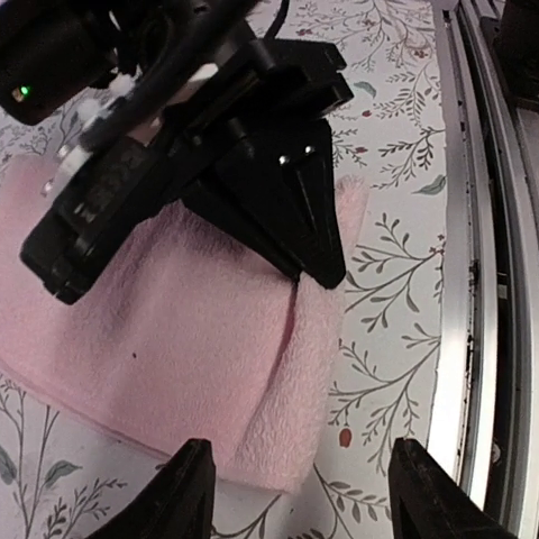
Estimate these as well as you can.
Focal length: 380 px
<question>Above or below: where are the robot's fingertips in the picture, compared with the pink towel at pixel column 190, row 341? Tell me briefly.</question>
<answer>The robot's fingertips appear below the pink towel at pixel column 190, row 341 in the picture.</answer>
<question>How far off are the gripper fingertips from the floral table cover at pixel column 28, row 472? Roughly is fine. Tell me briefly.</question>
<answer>Estimated at 17 centimeters.</answer>
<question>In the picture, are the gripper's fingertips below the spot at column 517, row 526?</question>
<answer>No.</answer>
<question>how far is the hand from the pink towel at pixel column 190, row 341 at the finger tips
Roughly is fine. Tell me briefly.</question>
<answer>approx 10 centimeters</answer>
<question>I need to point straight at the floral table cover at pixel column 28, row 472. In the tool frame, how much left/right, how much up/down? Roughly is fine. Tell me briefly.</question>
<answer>You'd move 15 centimeters left and 8 centimeters down.</answer>
